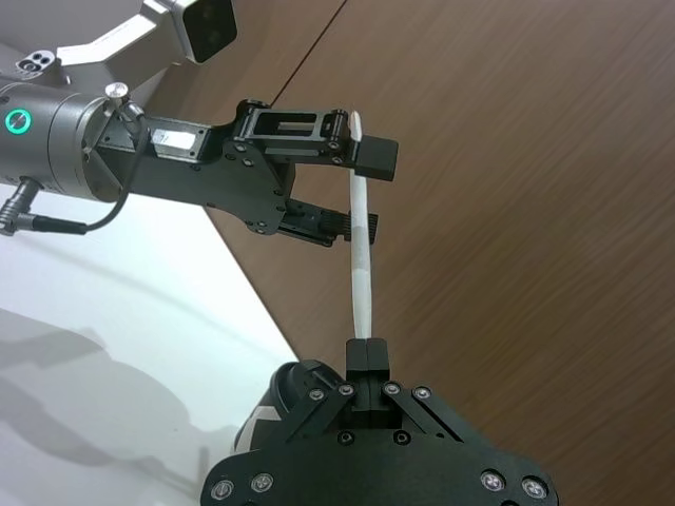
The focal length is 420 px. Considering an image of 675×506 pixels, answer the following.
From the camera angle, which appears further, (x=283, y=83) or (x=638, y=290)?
(x=283, y=83)

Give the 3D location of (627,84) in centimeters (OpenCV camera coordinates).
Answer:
(28.9, -17.0, 41.3)

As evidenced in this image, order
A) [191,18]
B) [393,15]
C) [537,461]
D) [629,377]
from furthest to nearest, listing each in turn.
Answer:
[393,15] → [537,461] → [629,377] → [191,18]

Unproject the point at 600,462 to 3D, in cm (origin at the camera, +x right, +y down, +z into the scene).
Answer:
(24.3, 19.4, 38.1)

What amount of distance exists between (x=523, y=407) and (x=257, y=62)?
686mm

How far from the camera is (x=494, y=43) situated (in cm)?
49.6

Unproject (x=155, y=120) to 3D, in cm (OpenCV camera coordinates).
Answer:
(-9.5, -6.9, 21.3)

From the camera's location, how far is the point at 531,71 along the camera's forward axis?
0.467 metres

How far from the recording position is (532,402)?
421mm

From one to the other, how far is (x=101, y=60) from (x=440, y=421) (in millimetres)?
264

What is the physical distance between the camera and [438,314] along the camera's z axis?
0.491 meters

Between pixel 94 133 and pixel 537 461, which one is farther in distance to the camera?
pixel 537 461

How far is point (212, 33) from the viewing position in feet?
0.917

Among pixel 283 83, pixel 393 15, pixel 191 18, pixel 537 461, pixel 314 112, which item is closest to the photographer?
pixel 314 112

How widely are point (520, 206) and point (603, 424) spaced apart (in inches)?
9.03

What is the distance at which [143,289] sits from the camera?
1.591ft

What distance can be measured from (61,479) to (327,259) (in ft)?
1.264

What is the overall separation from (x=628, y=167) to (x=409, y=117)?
0.852ft

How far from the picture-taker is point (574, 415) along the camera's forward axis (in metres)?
0.398

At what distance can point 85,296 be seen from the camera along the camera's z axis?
1.379 ft

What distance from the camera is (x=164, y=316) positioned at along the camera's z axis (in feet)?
1.546

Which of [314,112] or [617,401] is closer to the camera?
[314,112]

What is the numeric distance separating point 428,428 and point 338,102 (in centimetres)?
57.3
